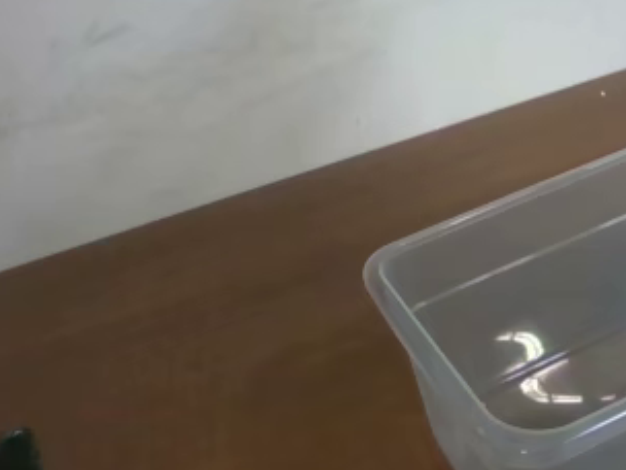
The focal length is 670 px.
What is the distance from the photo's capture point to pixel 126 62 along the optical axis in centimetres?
57.0

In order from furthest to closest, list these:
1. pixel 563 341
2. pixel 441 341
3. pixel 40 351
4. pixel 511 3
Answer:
1. pixel 511 3
2. pixel 40 351
3. pixel 563 341
4. pixel 441 341

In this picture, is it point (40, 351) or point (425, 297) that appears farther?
point (40, 351)

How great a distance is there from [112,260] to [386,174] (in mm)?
247

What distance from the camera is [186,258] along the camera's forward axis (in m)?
0.553

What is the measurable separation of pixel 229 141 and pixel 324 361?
284mm

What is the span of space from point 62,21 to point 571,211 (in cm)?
43.2

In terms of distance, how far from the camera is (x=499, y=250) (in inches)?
11.90

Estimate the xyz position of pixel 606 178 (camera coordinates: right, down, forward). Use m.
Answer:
(0.139, -0.027, 0.303)

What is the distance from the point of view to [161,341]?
461mm

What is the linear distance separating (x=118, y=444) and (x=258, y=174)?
1.015ft

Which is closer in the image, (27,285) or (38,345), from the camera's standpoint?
(38,345)

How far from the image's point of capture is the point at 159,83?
58.2cm

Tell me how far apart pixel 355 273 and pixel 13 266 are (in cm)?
34.1

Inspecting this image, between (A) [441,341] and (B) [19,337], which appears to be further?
(B) [19,337]

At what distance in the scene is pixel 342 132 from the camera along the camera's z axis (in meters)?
0.631

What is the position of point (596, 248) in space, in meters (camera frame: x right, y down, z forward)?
(0.140, 0.007, 0.319)

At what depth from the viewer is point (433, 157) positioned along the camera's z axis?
0.593 metres

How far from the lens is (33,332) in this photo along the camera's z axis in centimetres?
51.7

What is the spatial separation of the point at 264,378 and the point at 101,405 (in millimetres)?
104

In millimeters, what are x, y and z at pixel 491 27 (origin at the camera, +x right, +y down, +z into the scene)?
(168, -195, 613)

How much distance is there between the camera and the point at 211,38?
573 millimetres

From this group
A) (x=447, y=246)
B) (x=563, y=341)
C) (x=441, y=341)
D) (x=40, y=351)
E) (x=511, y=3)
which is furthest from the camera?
(x=511, y=3)
